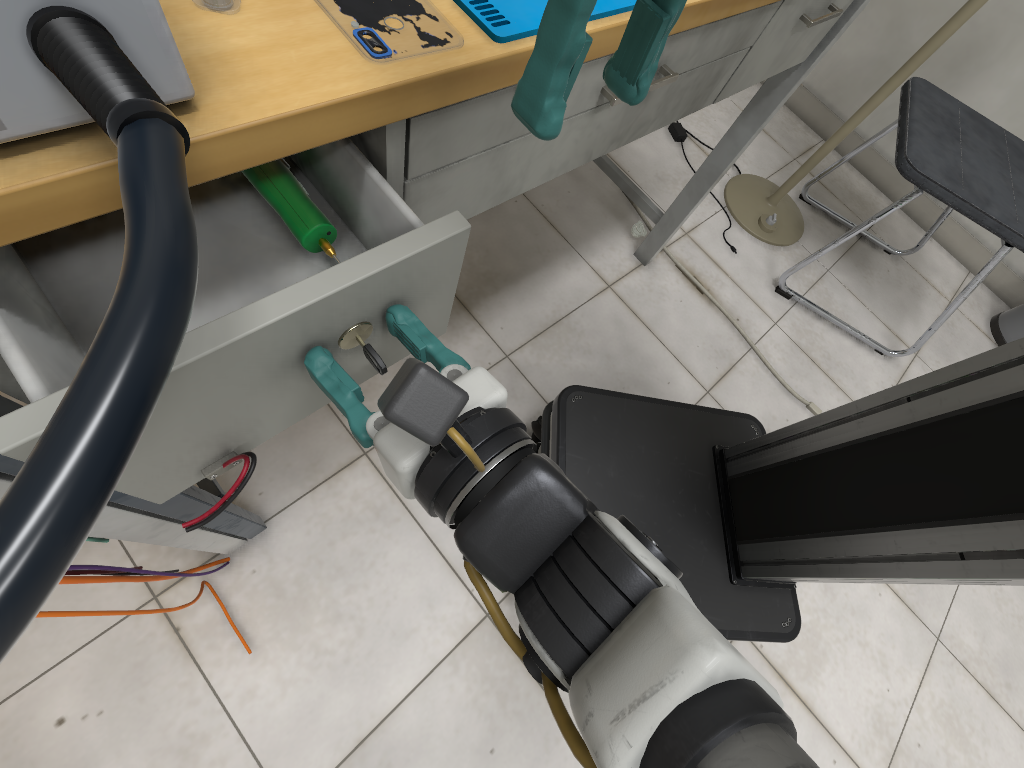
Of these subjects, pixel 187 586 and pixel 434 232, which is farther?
pixel 187 586

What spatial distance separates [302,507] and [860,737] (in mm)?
1255

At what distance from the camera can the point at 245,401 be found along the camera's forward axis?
25.8 centimetres

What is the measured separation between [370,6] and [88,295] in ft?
0.929

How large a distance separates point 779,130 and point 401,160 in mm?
2131

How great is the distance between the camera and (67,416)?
11.5cm

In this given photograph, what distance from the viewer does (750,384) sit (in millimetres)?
1241

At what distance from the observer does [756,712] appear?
12.8cm

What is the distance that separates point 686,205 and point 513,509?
1142 millimetres

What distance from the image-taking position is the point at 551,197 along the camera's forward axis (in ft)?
4.375

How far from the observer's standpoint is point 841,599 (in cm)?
104.7

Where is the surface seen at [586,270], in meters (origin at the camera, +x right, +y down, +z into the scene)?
(0.213, -0.325, 1.253)

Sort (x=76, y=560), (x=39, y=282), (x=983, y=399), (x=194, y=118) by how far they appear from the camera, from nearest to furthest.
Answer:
(x=194, y=118) → (x=39, y=282) → (x=983, y=399) → (x=76, y=560)

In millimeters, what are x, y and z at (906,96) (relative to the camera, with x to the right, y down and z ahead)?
(1093, -796, 1212)

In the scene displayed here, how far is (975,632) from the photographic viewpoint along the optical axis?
1107 millimetres

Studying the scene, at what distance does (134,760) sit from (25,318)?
0.772 m

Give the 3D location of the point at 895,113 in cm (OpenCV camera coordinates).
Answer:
(148.8, -105.0, 169.8)

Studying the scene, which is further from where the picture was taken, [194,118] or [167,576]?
[167,576]

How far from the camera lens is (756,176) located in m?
1.630

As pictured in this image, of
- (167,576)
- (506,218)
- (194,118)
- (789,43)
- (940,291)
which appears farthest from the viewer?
(940,291)

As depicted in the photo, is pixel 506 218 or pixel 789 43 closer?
pixel 789 43

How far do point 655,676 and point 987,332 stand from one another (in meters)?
2.313

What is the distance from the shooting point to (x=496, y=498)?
20.1 cm
